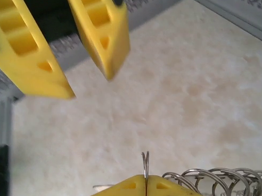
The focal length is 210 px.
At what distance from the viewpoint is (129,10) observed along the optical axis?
728mm

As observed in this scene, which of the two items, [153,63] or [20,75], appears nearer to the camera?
[20,75]

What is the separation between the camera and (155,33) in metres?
0.664

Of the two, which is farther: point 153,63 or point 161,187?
point 153,63

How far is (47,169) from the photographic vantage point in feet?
1.680

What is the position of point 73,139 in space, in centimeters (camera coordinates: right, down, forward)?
(-14.5, 10.5, 53.6)

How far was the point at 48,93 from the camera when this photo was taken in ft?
0.360

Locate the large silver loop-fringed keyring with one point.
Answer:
(242, 190)

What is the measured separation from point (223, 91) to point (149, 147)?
7.92 inches

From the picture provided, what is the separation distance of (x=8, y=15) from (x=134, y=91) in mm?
452

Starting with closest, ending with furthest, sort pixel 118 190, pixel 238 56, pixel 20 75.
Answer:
pixel 118 190
pixel 20 75
pixel 238 56

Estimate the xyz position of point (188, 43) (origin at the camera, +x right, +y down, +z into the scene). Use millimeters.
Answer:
(158, -150, 575)

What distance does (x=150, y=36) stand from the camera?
66.4 centimetres

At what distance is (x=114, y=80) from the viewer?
1.987 ft

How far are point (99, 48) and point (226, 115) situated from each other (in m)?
0.370

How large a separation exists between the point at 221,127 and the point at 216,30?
30.1 centimetres

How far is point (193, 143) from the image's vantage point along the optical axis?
0.401 meters

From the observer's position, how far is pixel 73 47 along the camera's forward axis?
0.743m
